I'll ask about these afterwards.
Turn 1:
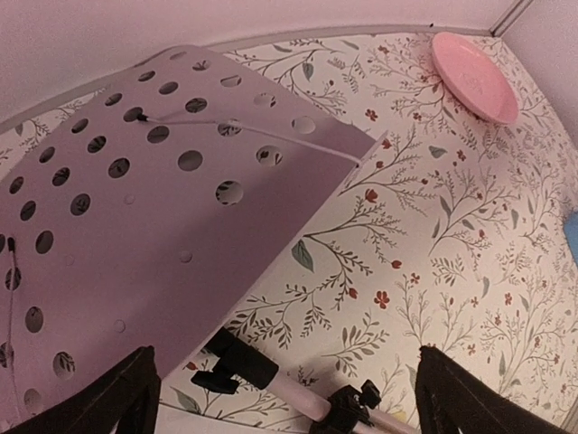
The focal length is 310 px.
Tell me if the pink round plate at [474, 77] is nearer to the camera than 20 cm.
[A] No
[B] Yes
A
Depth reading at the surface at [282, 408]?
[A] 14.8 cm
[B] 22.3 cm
B
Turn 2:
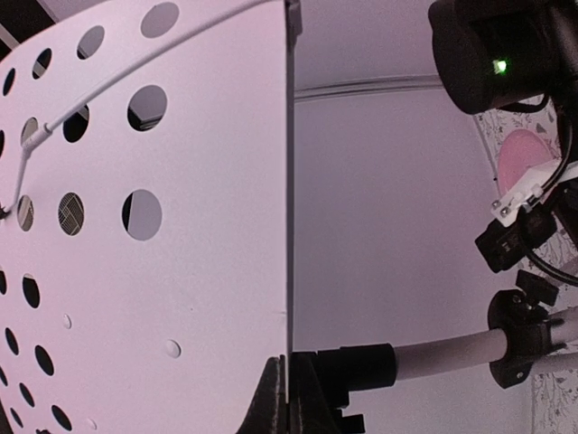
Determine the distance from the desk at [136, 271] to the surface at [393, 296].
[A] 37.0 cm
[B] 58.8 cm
B
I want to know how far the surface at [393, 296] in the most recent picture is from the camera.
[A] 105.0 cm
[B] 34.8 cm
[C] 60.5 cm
C
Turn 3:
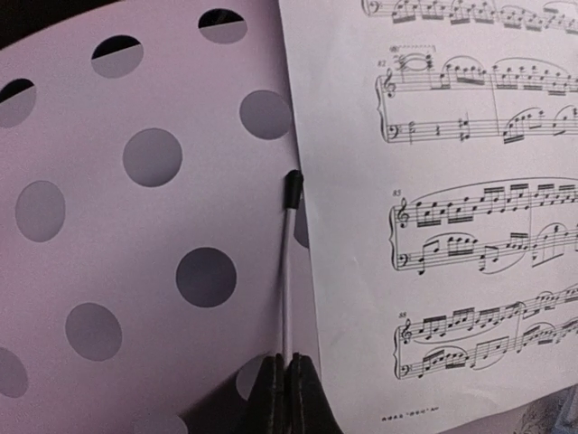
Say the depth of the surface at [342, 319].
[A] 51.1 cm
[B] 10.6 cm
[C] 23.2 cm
B
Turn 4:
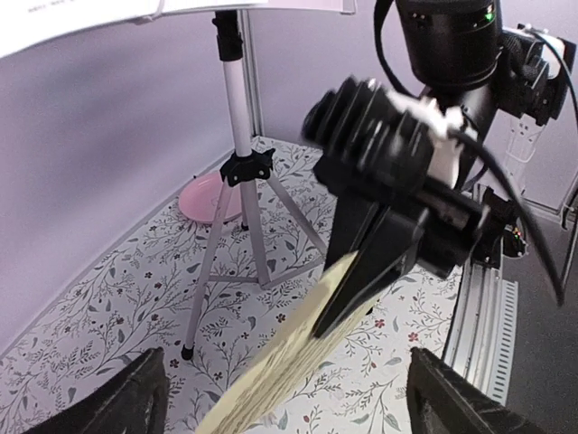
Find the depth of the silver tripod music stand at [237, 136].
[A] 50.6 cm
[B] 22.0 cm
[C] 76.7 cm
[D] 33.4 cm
D
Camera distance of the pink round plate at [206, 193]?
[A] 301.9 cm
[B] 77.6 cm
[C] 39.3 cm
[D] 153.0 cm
B
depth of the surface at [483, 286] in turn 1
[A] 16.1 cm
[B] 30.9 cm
B
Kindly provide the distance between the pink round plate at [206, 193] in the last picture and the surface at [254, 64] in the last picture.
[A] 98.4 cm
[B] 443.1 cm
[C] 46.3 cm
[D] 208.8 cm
C
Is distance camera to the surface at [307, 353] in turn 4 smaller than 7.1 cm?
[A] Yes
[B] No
B
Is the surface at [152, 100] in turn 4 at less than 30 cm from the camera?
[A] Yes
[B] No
B
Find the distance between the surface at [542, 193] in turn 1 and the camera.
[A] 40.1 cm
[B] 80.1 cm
A
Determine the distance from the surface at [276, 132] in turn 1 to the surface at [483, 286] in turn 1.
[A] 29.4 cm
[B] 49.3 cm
A
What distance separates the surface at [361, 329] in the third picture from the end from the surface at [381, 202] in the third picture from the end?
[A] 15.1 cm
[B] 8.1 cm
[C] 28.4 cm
C
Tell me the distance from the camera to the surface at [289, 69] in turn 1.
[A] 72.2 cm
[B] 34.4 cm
B
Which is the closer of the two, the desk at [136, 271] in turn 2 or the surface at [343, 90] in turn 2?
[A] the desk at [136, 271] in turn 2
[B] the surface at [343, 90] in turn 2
A
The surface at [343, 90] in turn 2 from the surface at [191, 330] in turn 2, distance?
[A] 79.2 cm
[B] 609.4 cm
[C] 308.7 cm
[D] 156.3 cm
A
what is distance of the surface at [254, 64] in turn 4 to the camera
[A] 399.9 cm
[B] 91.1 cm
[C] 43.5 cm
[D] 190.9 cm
B
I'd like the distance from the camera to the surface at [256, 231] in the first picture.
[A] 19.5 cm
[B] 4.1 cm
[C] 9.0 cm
A
